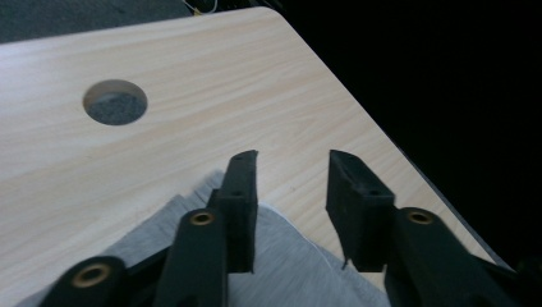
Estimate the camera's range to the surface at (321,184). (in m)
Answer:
0.275 m
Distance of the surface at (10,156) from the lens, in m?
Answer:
0.193 m
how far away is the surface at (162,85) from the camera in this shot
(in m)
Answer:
0.265 m
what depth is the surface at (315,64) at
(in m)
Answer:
0.360 m
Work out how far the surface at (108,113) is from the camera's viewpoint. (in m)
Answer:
0.244 m
